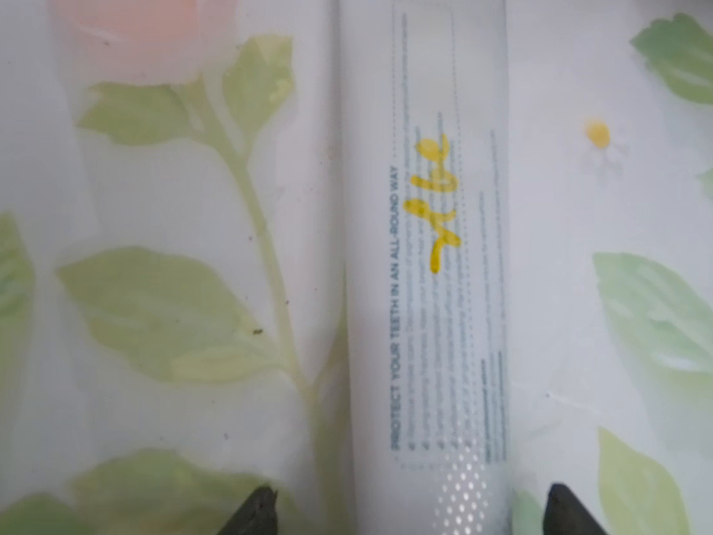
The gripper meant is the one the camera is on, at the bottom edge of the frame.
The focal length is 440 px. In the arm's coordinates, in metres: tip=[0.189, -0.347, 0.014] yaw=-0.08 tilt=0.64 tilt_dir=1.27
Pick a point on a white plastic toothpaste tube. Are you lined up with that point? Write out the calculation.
White plastic toothpaste tube: pixel (422, 3)
Spot straight below the gripper: (420, 516)
Error right in the picture: about 0.002 m
Error up in the picture: about 0.118 m
Picture right, in the arm's axes = (cos(yaw), sin(yaw)) = (cos(-0.08), sin(-0.08)) = (0.997, -0.080)
Picture up, in the arm's axes = (-sin(yaw), cos(yaw)) = (0.080, 0.997)
Move = error right * picture right + error up * picture up = 0.002 * (0.997, -0.080) + 0.118 * (0.080, 0.997) = (0.011, 0.117) m
Target = tip + move = (0.189, -0.347) + (0.011, 0.117) = (0.200, -0.230) m
Distance to move = sqrt(0.011^2 + 0.117^2) = 0.118 m
Lined up (within 0.02 m)? 0.118 >= 0.02, so no
